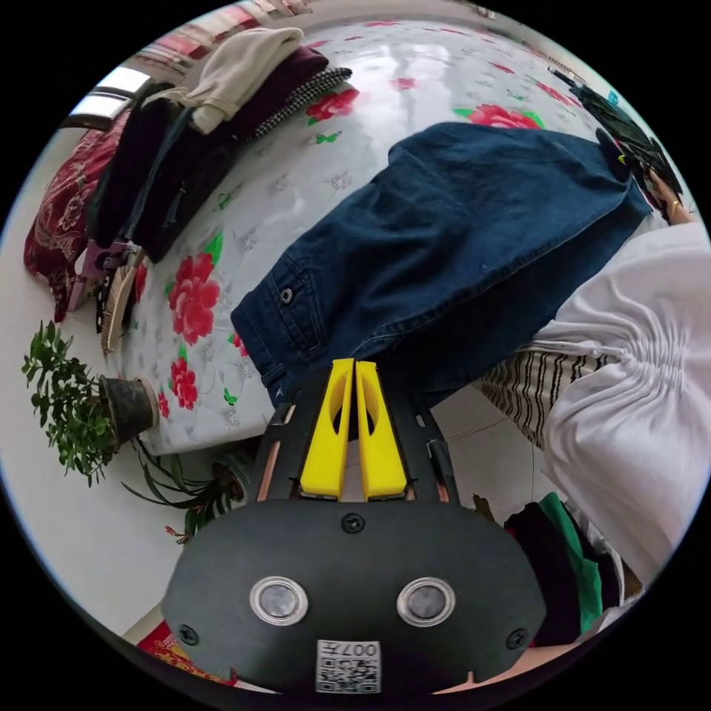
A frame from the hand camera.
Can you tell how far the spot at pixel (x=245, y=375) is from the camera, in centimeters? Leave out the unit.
34.9
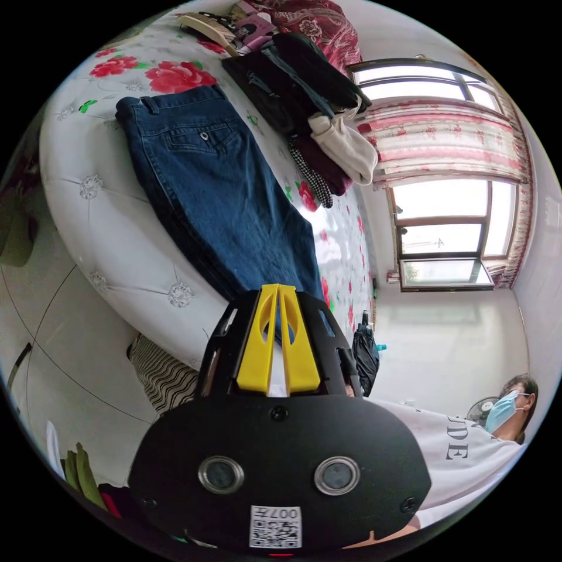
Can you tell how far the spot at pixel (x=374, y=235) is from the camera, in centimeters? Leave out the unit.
194.4
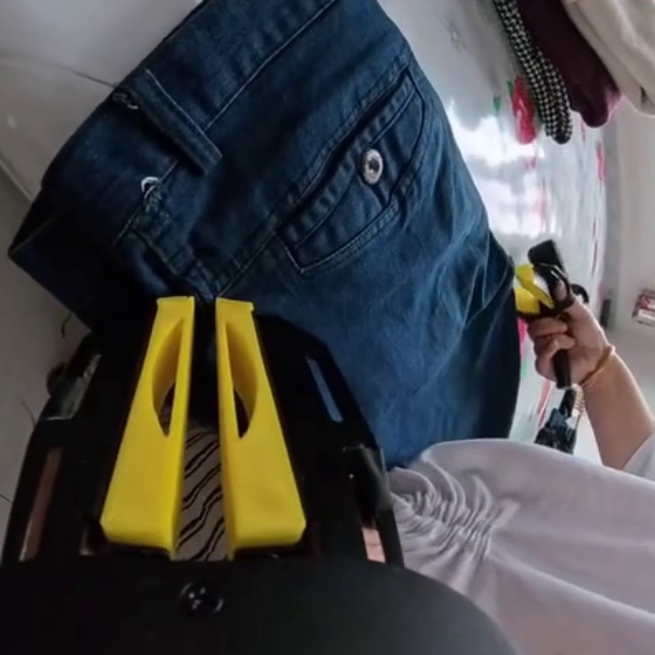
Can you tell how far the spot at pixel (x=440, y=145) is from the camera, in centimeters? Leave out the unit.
26.3
